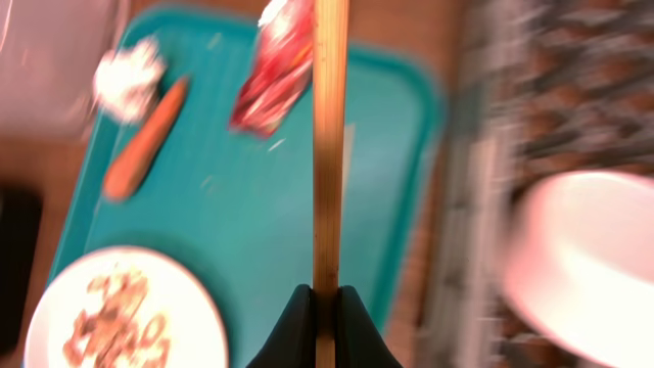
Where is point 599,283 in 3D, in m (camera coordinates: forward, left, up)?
(0.171, -0.143, -0.053)

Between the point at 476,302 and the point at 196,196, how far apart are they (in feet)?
0.79

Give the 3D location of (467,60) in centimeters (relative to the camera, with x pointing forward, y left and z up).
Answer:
(26.0, -11.3, 9.6)

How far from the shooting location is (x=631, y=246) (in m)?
0.17

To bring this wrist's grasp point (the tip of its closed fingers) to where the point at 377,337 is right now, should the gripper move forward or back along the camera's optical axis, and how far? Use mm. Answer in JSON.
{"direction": "back", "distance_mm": 30}

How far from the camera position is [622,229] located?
6.66 inches

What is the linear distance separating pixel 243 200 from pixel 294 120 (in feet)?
0.28

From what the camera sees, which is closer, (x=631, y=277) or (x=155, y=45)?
(x=631, y=277)

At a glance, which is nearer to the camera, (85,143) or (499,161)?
(499,161)

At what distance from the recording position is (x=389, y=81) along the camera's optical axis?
28.8 cm

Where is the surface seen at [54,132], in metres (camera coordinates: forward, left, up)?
(0.322, 0.264, 0.049)

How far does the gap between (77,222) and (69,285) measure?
0.189 feet

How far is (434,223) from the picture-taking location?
279 mm

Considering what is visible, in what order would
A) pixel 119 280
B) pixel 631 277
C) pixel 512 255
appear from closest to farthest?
pixel 631 277 → pixel 512 255 → pixel 119 280

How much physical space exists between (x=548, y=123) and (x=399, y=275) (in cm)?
17.2

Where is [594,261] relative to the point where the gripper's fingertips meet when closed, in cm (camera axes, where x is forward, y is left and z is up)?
(7.6, -14.0, -0.6)

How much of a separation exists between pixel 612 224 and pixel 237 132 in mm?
272

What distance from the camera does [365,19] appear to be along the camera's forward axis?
0.972 ft

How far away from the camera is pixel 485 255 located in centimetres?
18.1

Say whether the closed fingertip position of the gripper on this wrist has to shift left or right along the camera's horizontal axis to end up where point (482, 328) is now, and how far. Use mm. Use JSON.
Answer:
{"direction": "right", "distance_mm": 87}

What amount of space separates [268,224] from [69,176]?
204mm

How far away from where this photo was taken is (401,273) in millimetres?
269

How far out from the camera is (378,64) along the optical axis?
288mm

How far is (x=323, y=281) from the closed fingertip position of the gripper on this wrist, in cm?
1.6

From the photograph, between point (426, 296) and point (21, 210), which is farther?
point (21, 210)

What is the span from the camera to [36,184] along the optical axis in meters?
0.32

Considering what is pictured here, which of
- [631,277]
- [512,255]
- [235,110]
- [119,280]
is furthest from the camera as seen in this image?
[119,280]
